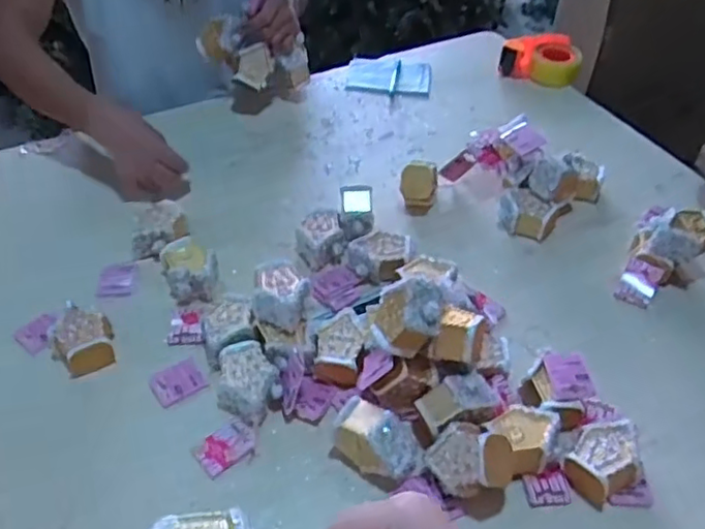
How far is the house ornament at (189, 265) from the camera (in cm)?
88.8
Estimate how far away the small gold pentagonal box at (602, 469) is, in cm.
69.8
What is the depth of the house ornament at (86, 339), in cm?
79.9
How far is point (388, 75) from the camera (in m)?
1.298
